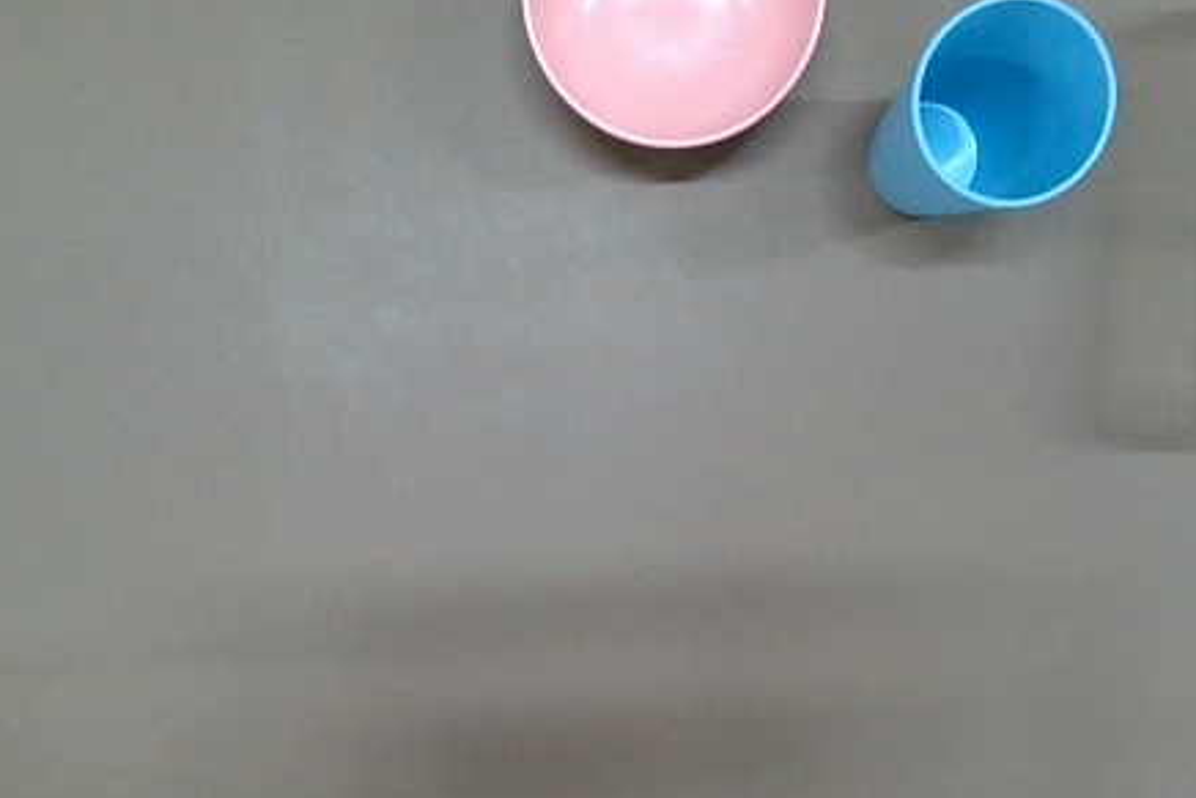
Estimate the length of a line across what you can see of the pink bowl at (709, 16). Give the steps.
Physical span ≈ 13.4 cm
Edge pixels: (525, 16), (821, 16)
Apparent span = 821 - 525 = 296 px
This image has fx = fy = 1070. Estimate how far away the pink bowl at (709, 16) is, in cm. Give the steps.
Depth = focal length × physical span / apparent span = 1070 × 13.4 / 296 = 48.4 cm
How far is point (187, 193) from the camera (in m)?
0.529
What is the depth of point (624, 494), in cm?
54.9
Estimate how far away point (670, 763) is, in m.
0.568
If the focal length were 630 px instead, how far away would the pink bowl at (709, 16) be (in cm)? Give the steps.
Depth = focal length × physical span / apparent span = 630 × 13.4 / 296 = 28.5 cm
